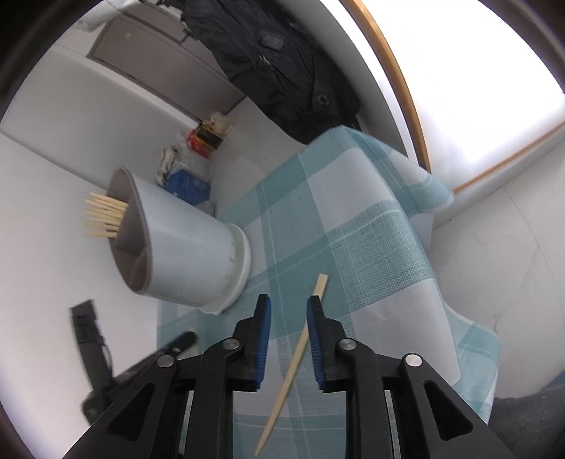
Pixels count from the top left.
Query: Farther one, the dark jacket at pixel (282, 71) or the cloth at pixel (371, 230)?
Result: dark jacket
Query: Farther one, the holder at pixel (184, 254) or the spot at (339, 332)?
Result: holder at pixel (184, 254)
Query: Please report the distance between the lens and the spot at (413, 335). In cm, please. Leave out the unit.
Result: 11.3
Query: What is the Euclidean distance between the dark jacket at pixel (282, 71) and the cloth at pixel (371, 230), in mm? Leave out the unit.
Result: 281
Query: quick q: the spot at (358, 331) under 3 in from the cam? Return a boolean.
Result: false
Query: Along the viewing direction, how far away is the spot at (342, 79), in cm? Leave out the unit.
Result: 28.8
